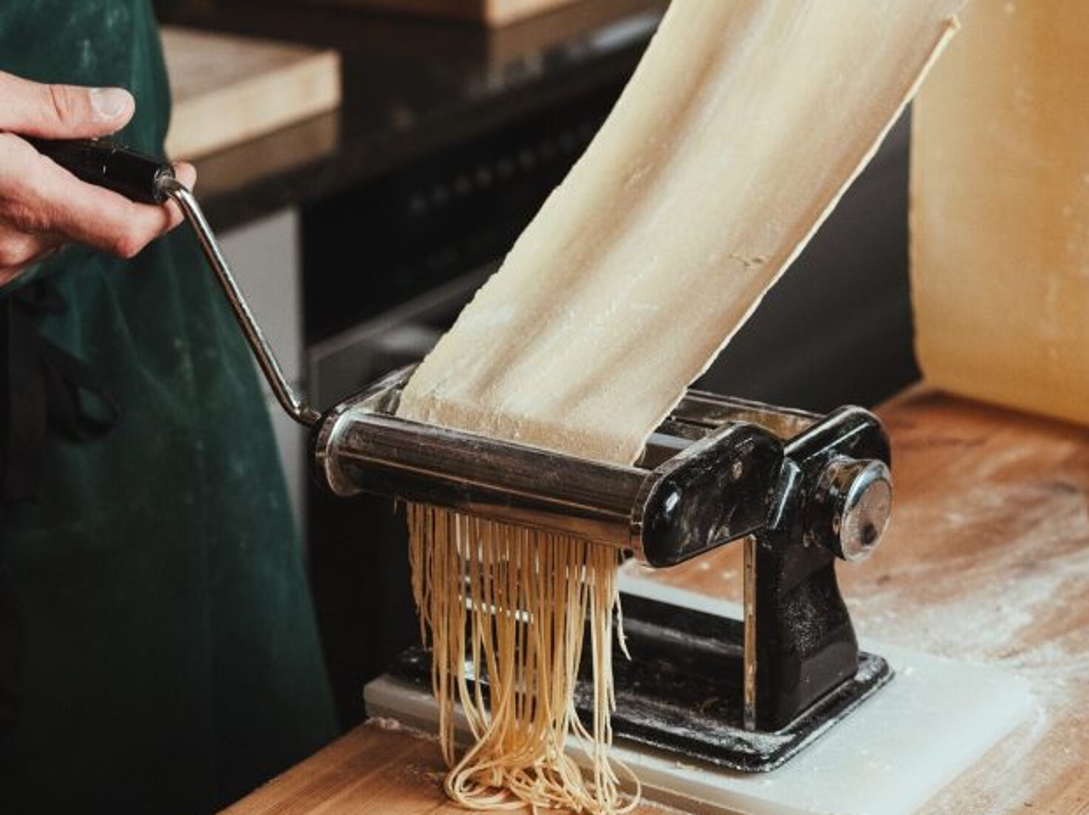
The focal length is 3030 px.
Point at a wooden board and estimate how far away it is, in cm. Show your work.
Position in the image: (241, 88)
Edge pixels: (172, 97), (341, 76)
Size in pixels = sqrt((341 - 172)**2 + (97 - 76)**2) = 170 px
Physical size ~ 11.1 cm
Depth = focal length * physical size / size in pixels = 3030 * 11.1 / 170 = 197.8 cm
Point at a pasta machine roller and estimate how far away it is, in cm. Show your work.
Position in the image: (639, 512)
Edge pixels: (42, 148), (884, 666)
Size in pixels = sqrt((884 - 42)**2 + (666 - 148)**2) = 989 px
Physical size ~ 39.0 cm
Depth = focal length * physical size / size in pixels = 3030 * 39.0 / 989 = 119.5 cm
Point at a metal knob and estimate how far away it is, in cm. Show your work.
Position in the image: (853, 507)
Edge pixels: (842, 559), (861, 460)
Size in pixels = sqrt((861 - 842)**2 + (559 - 460)**2) = 101 px
Physical size ~ 4.0 cm
Depth = focal length * physical size / size in pixels = 3030 * 4.0 / 101 = 120.0 cm
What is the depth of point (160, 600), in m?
1.58
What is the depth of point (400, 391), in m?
1.20
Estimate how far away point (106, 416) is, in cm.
153.3
